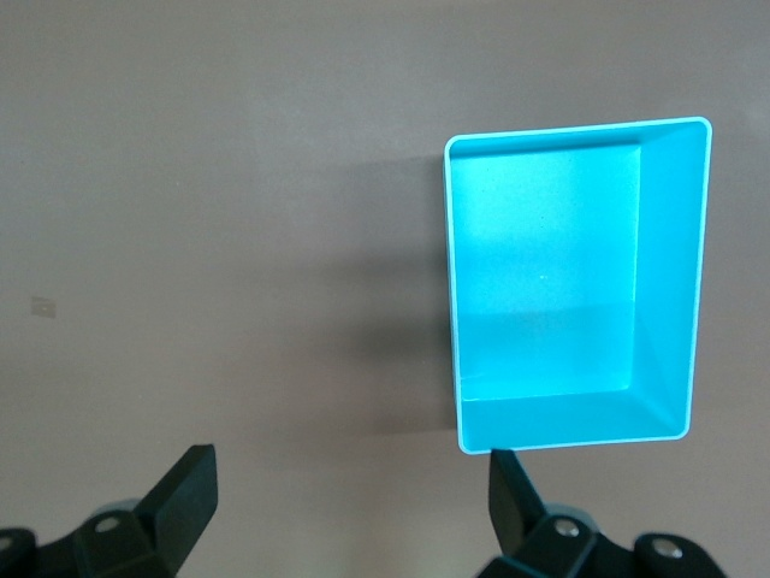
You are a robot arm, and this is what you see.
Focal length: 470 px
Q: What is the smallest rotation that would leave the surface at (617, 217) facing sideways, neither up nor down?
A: 90°
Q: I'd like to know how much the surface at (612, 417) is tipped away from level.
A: 88°
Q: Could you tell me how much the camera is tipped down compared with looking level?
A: 78°
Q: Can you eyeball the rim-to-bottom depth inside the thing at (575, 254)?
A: 10 centimeters
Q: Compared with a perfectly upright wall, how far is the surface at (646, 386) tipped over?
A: 3°
